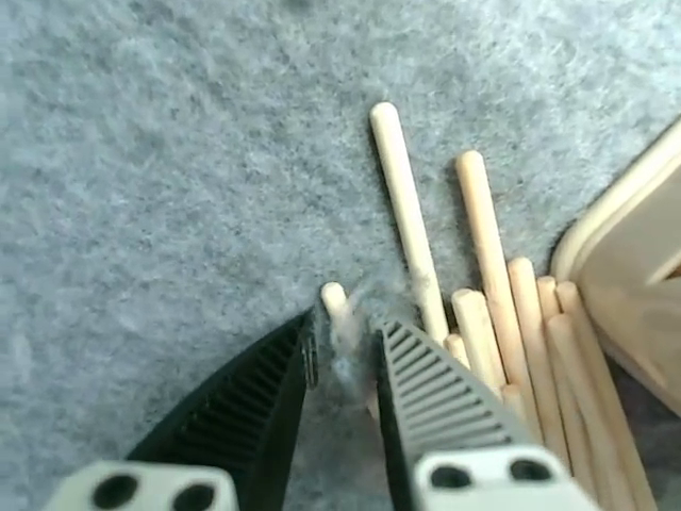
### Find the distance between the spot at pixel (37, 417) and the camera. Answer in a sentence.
The distance from the camera to the spot at pixel (37, 417) is 0.127 m.

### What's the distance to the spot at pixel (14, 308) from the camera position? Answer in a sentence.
Along the camera's viewing axis, the spot at pixel (14, 308) is 0.115 m out.

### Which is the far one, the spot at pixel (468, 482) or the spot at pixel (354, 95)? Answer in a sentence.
Of the two, the spot at pixel (468, 482) and the spot at pixel (354, 95), the farther is the spot at pixel (354, 95).

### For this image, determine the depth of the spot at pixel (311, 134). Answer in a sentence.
The range from the camera to the spot at pixel (311, 134) is 0.105 m.

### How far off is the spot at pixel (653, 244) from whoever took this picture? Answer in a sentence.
The spot at pixel (653, 244) appears at a camera distance of 0.097 m.

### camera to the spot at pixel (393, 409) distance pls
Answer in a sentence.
Relative to the camera, the spot at pixel (393, 409) sits at a depth of 0.092 m.

